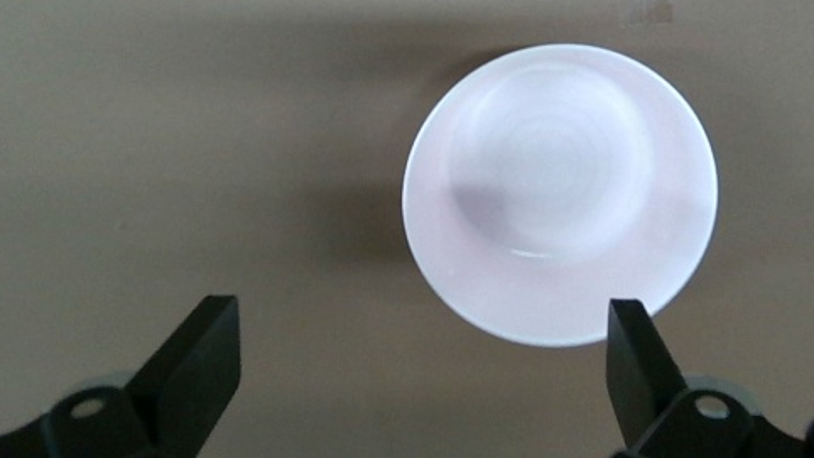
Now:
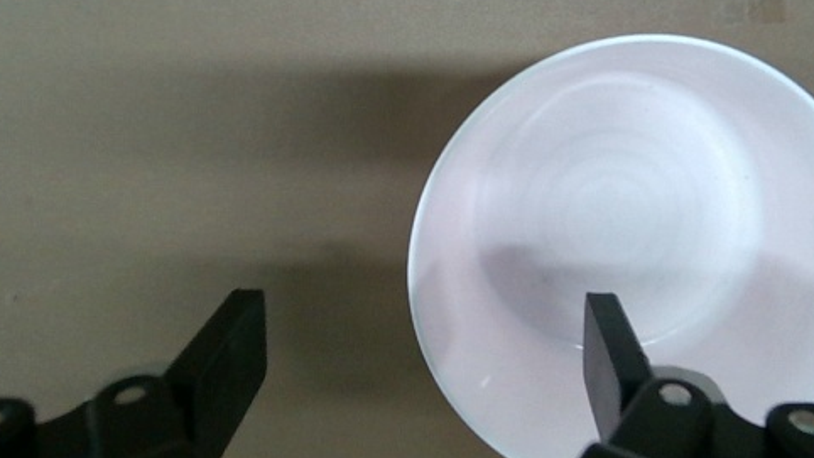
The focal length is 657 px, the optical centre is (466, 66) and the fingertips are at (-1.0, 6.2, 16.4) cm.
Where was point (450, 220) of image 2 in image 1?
[431, 167]
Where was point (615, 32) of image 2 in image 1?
[547, 39]
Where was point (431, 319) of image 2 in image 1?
[418, 233]
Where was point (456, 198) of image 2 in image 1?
[435, 152]
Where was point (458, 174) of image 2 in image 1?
[436, 134]
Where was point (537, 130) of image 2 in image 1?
[493, 102]
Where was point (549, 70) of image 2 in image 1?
[499, 61]
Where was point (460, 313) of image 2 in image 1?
[437, 227]
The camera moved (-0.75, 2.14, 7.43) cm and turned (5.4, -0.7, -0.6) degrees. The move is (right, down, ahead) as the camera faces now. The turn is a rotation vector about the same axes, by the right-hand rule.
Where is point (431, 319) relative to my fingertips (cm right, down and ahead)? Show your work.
Match in image 1: (418, 233)
Lens distortion: small
With the camera's turn undone = (418, 233) rotated by (-5.4, 0.7, 0.6) degrees = (423, 300)
Parallax in y = 300 - 319 = -19 px
Pixels from centre = 300 - 66 = 234 px
Depth = (focal length · move down - pixels from centre · move ahead) / parallax = (657 · 2.14 - 234 · 7.43) / (-19) = (1405.98 - 1738.62) / (-19) = -332.64 / (-19) = 17.5 cm
Right of the camera = (x - centre x) · depth / focal length = (431 - 466) · 17.5 / 657 = -0.9 cm
Down from the camera = (y - centre y) · depth / focal length = (319 - 66) · 17.5 / 657 = 6.7 cm
From the fingertips = (right, down, depth) - fingertips = (-0.9, 6.7, 17.5) - (-1.0, 6.2, 16.4) = (0.1, 0.5, 1.1) cm
Would closing now pinch that exact spot? maybe
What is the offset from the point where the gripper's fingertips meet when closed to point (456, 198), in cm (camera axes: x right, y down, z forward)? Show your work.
Match in image 1: (435, 152)
Lens distortion: small, but the shift is too small to rely on once the turn is undone
Depth ≈ 19.5 cm
Right of the camera = (x - centre x) · depth / focal length = (456 - 466) · 19.5 / 657 = -0.3 cm
Down from the camera = (y - centre y) · depth / focal length = (198 - 66) · 19.5 / 657 = 3.9 cm
From the fingertips = (right, down, depth) - fingertips = (-0.3, 3.9, 19.5) - (-1.0, 6.2, 16.4) = (0.7, -2.3, 3.1) cm
Would closing now pinch that exact spot? no
